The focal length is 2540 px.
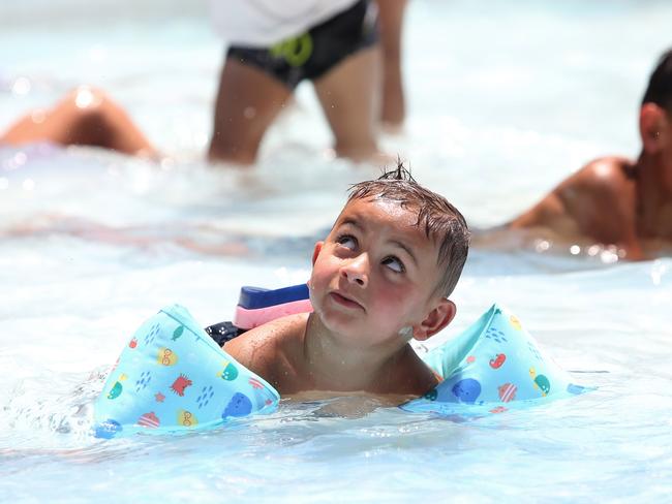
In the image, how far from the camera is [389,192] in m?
6.21

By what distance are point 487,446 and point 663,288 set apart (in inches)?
118

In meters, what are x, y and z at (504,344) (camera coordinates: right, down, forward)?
(0.44, 0.24, 6.66)

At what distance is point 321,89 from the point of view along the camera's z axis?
12.3m

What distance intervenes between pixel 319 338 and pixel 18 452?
1.03 meters

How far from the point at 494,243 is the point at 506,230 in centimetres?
15

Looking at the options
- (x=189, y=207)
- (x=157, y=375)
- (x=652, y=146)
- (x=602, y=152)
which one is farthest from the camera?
(x=602, y=152)

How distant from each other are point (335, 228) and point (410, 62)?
15.0 metres

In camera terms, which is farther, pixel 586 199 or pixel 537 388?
pixel 586 199

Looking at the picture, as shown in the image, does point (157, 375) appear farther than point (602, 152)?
No

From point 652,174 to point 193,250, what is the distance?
1.79m

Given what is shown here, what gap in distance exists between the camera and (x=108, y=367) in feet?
23.0

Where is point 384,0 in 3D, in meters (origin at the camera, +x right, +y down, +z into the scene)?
(0.28, -1.47, 14.80)

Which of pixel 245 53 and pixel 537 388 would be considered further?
pixel 245 53

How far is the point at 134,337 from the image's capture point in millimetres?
6238

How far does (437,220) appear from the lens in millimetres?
6145

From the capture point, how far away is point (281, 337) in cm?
657

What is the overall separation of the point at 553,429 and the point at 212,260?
11.8 feet

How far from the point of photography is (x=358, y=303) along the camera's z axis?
5980 millimetres

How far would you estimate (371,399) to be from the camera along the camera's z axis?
6469 mm

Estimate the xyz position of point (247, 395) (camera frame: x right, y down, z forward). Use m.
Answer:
(-0.21, 0.34, 6.11)

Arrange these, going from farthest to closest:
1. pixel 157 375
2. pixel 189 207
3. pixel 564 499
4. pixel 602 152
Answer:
1. pixel 602 152
2. pixel 189 207
3. pixel 157 375
4. pixel 564 499

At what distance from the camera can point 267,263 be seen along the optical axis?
9.44 metres
